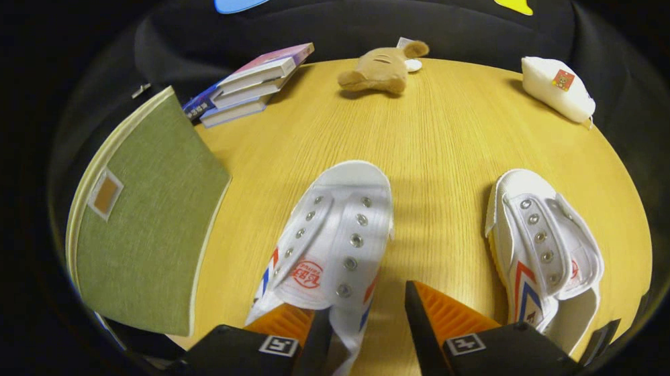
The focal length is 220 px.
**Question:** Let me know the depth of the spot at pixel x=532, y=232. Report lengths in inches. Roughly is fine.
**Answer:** roughly 4in

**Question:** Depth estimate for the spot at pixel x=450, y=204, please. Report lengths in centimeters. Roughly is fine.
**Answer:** roughly 20cm

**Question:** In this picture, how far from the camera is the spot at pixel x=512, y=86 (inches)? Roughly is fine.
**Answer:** roughly 13in

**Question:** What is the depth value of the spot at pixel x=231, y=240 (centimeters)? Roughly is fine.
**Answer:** roughly 24cm

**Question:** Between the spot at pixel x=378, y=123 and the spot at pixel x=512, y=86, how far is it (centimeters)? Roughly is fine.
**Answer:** roughly 38cm

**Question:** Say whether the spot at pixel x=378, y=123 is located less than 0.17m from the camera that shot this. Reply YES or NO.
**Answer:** NO

